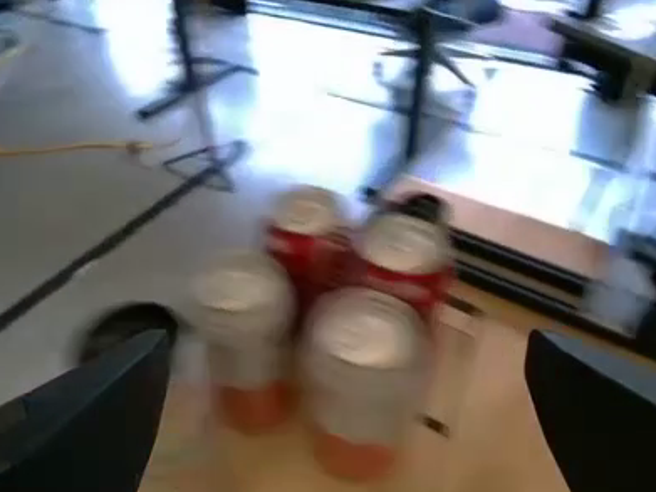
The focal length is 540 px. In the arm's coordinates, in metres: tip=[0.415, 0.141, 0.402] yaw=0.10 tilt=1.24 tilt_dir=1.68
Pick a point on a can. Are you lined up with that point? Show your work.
Can: pixel (366, 360)
Spot straight below the gripper: below the picture
Offset right in the picture ≈ 0.026 m
Offset up in the picture ≈ 0.114 m
Picture right, in the arm's axes = (cos(yaw), sin(yaw)) = (cos(0.10), sin(0.10)) = (0.995, 0.100)
Picture up, in the arm's axes = (-sin(yaw), cos(yaw)) = (-0.100, 0.995)
Move = offset right * picture right + offset up * picture up = 0.026 * (0.995, 0.100) + 0.114 * (-0.100, 0.995) = (0.014, 0.116) m
Goal = tip + move = (0.415, 0.141) + (0.014, 0.116) = (0.429, 0.257) m
Length of the move = sqrt(0.014^2 + 0.116^2) = 0.117 m
Lined up (within 0.02 m)? 0.117 >= 0.02, so no
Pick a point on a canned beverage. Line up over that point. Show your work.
Canned beverage: pixel (244, 313)
Spot straight below the gripper: below the picture
Offset right in the picture ≈ -0.041 m
Offset up in the picture ≈ 0.153 m
Picture right, in the arm's axes = (cos(yaw), sin(yaw)) = (cos(0.10), sin(0.10)) = (0.995, 0.100)
Picture up, in the arm's axes = (-sin(yaw), cos(yaw)) = (-0.100, 0.995)
Move = offset right * picture right + offset up * picture up = -0.041 * (0.995, 0.100) + 0.153 * (-0.100, 0.995) = (-0.056, 0.148) m
Goal = tip + move = (0.415, 0.141) + (-0.056, 0.148) = (0.359, 0.289) m
Length of the move = sqrt((-0.056)^2 + 0.148^2) = 0.158 m
Lined up to begin with (within 0.02 m)? 0.158 >= 0.02, so no
